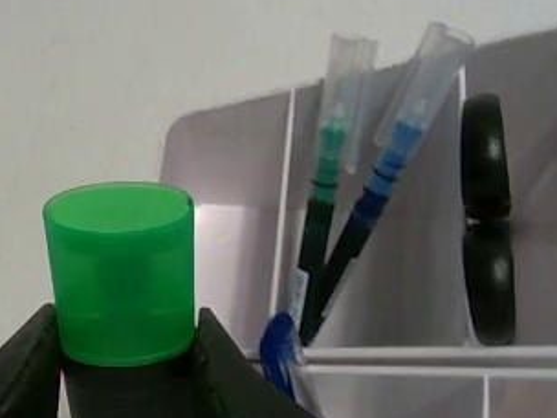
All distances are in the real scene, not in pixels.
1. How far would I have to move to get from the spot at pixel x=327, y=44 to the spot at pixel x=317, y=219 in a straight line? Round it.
15 cm
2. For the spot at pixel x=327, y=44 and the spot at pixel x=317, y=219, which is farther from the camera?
the spot at pixel x=327, y=44
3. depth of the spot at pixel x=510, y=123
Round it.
26 cm
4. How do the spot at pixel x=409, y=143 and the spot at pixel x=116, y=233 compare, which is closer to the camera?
the spot at pixel x=116, y=233
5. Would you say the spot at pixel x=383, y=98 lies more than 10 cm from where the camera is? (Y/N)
Y
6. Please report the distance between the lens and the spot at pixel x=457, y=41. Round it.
22 cm
